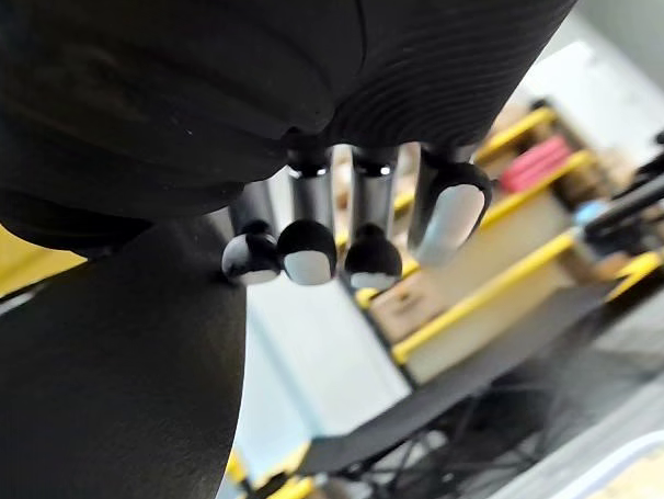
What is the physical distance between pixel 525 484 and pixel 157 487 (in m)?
1.518

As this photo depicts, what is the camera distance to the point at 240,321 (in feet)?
0.343

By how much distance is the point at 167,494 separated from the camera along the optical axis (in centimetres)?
7.1

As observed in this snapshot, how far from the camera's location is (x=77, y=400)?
5.7cm

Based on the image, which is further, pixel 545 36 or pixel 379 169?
pixel 379 169

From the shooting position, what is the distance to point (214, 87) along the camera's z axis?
5.3cm

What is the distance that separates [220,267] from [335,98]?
0.204ft

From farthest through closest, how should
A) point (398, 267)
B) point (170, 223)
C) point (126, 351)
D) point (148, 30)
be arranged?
point (398, 267), point (170, 223), point (126, 351), point (148, 30)

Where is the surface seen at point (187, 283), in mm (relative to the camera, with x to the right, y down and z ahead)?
(-38, 9, 88)

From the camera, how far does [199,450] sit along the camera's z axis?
0.080 meters

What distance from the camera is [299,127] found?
69 mm

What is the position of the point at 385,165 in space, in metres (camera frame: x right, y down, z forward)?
(0.017, -0.027, 0.108)

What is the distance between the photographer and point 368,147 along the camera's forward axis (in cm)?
9.3

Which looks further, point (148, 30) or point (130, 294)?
point (130, 294)

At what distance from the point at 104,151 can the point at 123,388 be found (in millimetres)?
45

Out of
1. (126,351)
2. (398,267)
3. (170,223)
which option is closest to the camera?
(126,351)

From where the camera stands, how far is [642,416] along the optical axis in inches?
44.39

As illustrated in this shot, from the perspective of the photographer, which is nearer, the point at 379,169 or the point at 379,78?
the point at 379,78

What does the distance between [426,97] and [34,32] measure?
67mm

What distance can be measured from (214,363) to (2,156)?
0.204ft

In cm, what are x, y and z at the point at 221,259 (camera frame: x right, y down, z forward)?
(-3.6, 0.3, 10.8)

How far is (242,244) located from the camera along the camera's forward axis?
109 mm

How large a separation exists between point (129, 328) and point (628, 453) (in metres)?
0.462
